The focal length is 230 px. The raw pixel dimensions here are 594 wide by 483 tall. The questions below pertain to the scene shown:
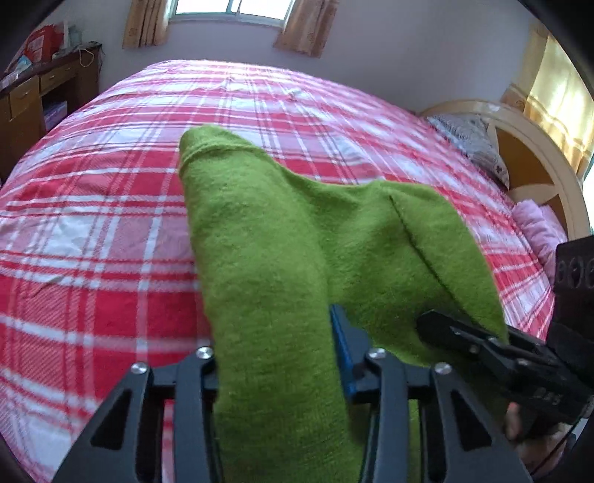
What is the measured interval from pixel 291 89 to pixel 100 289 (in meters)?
0.655

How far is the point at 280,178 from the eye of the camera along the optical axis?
6.12 inches

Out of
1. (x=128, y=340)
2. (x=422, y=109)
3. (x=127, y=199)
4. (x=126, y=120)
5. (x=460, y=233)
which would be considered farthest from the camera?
(x=422, y=109)

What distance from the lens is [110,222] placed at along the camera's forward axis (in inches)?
5.59

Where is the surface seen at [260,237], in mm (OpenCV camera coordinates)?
(-14, -7, 103)

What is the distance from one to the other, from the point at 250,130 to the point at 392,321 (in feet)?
0.993

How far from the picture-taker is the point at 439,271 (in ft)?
0.408

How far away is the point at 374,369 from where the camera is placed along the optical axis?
0.072m

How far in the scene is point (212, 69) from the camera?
0.599 m

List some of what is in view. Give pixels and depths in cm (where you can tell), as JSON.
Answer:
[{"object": "green knit sweater", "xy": [259, 237], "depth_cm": 10.3}, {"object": "plaid bed", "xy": [92, 222]}]

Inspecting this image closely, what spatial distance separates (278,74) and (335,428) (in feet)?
3.250

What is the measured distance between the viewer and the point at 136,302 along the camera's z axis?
0.384 feet

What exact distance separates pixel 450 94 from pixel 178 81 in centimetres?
197.1

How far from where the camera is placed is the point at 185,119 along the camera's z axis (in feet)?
0.902

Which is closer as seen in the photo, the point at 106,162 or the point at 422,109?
the point at 106,162

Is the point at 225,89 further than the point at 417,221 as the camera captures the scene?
Yes

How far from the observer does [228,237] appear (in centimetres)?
10.2

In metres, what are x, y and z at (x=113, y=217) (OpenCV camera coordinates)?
(-0.147, -0.030, 0.145)
